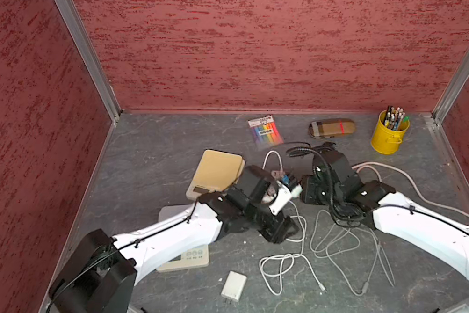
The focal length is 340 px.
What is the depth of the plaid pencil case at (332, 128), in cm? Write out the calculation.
Edges: (307, 131), (356, 125)
Physical size ≈ 17.5 cm
Size in pixels = √((356 − 307)² + (131 − 125)²) = 49 px
Distance from the camera = focal length × physical size ÷ size in pixels = 340 × 17.5 ÷ 49 = 121.4 cm
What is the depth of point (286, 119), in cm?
122.5
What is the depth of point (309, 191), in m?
0.78
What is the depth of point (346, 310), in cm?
81.7
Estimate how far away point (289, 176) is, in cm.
74.4
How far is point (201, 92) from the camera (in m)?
1.20
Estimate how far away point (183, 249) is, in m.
0.55
